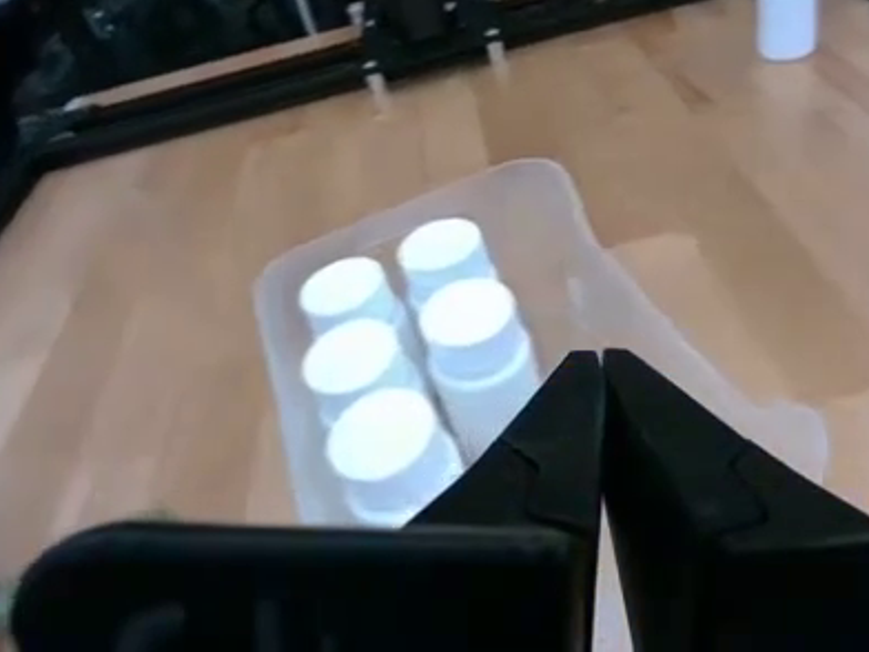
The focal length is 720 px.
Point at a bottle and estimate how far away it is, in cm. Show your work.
Position in the image: (785, 21)
Opposite edges: (759, 3), (816, 3)
Span in pixels = 816 − 759 = 57 px
Real span ≈ 3.9 cm
Depth = focal length × real span / span in pixels = 720 × 3.9 / 57 = 49.3 cm
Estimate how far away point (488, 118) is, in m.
0.544
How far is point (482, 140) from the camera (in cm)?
52.0
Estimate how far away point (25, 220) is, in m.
0.567
